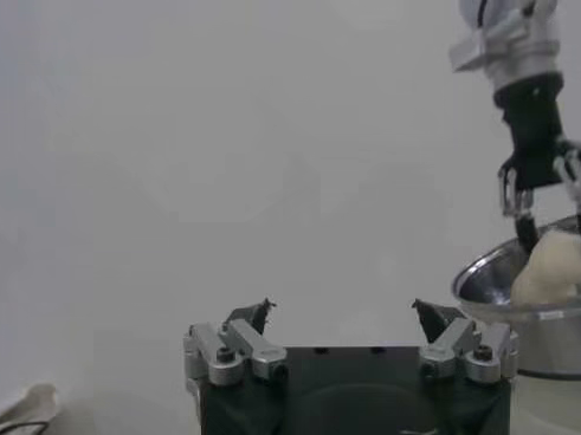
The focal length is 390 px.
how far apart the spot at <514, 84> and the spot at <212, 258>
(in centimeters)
52.7 cm.

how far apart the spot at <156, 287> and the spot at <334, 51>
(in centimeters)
52.5 cm.

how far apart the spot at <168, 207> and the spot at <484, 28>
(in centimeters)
54.5 cm.

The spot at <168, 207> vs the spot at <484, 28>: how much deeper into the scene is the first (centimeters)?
33.3 cm.

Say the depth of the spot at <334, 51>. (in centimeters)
70.0 cm.

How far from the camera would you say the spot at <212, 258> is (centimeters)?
69.7 cm.

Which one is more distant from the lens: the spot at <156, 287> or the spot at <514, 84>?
The spot at <156, 287>.

